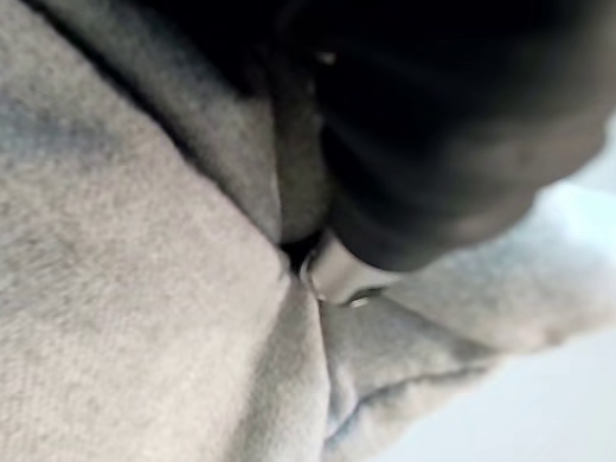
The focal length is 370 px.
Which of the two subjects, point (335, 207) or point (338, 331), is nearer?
point (335, 207)

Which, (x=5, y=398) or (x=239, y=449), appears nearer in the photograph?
(x=5, y=398)

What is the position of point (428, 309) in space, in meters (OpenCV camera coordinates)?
(0.034, 0.022, 0.105)

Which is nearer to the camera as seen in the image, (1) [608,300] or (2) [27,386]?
(2) [27,386]

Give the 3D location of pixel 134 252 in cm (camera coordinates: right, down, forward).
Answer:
(-3.9, 0.5, 8.3)

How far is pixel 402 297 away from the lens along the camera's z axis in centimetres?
10.5

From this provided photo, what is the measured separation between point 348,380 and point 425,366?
0.024 m

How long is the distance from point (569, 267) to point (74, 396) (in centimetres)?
11.7

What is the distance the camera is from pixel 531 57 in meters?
0.045

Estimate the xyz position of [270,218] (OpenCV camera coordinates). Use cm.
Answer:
(-1.0, -0.3, 9.5)

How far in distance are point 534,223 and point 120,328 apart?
102mm

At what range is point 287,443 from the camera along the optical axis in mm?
102

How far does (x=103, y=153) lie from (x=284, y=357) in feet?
0.228

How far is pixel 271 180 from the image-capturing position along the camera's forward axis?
92 mm

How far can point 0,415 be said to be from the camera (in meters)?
0.066

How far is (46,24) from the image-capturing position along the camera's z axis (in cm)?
7.7

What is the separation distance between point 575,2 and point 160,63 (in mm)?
75

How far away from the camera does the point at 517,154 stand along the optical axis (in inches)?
2.26

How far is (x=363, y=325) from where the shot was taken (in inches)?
4.36

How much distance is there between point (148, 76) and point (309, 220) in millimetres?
49

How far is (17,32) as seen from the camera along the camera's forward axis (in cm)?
7.4
